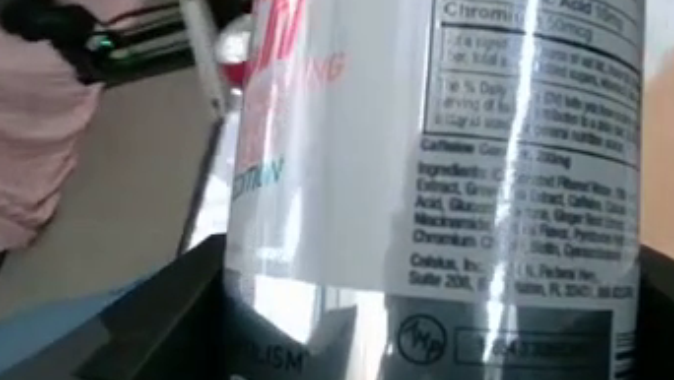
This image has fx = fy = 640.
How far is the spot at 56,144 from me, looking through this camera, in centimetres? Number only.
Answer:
225.5
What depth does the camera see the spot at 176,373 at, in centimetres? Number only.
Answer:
7.3
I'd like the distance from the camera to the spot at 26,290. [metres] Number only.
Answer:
2.058
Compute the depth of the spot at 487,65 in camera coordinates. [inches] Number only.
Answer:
2.8
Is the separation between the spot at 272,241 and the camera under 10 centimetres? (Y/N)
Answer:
Y.
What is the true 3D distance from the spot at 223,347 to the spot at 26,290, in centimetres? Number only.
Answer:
222.4
